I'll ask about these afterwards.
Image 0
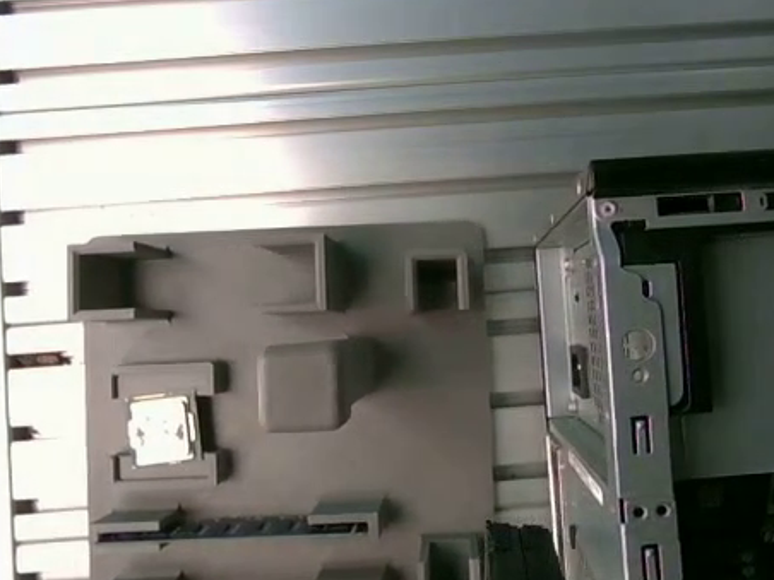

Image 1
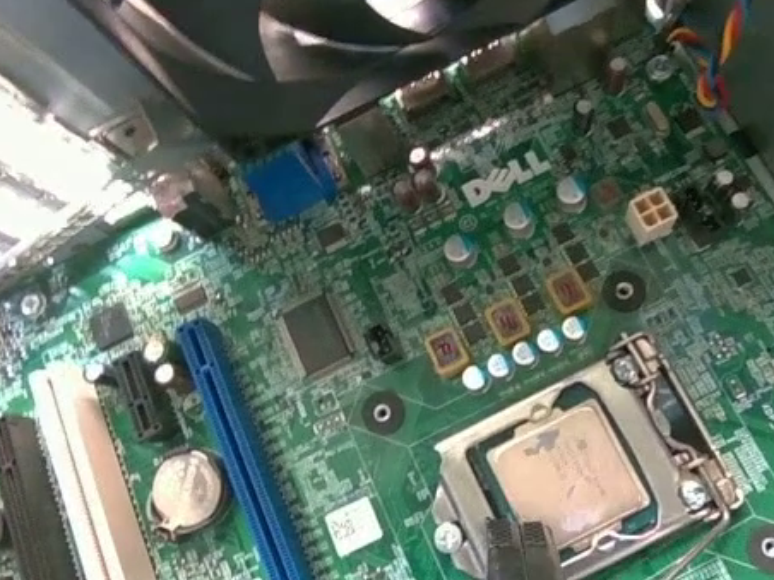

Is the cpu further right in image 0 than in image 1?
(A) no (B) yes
A
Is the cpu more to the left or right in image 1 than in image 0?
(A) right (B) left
A
